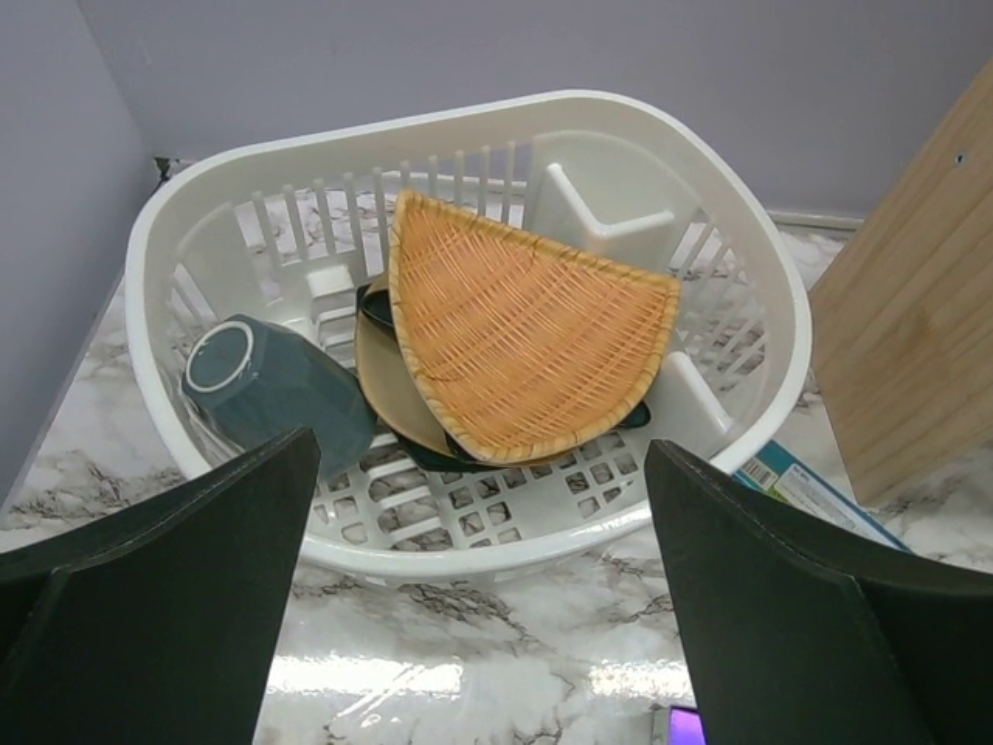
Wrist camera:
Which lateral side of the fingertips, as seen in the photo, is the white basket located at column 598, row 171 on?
right

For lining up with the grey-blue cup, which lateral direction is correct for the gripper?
left

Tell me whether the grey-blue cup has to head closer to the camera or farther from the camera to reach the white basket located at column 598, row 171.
farther

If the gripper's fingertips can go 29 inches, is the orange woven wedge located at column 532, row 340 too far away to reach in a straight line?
nope

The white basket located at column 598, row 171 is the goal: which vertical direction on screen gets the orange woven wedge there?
up

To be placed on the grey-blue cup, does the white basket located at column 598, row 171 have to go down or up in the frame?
down

